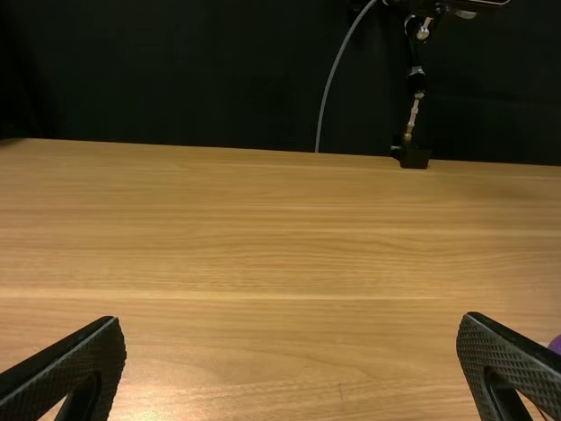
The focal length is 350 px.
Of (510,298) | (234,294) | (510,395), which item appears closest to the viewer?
(510,395)

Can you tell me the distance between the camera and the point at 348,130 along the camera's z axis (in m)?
0.69

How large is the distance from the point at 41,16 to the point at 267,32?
363mm

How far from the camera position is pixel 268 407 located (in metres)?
0.22

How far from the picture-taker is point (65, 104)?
628mm

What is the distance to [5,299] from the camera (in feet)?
0.93

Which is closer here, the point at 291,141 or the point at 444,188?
the point at 444,188

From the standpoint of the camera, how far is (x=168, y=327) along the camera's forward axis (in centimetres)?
27.2

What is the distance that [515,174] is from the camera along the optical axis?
0.61 metres

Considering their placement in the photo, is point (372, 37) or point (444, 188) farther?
point (372, 37)

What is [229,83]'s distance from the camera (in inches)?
24.64

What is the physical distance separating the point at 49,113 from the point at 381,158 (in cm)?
60.3

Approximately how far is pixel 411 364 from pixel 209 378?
14.7cm

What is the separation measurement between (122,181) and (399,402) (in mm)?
413

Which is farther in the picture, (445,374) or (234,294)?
(234,294)

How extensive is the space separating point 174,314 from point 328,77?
1.639 feet

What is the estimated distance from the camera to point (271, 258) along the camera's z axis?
355mm

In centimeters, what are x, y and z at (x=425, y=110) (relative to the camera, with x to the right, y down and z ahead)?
(29.5, -20.2, 70.4)

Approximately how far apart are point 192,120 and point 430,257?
0.48 m

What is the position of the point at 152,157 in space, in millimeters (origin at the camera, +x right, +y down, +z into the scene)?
(-199, -82, 547)

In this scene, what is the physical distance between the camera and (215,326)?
0.28 m

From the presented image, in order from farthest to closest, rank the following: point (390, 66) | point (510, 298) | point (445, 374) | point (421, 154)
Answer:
point (390, 66) → point (421, 154) → point (510, 298) → point (445, 374)

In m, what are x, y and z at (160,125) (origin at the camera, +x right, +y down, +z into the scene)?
(-0.225, -0.160, 0.656)
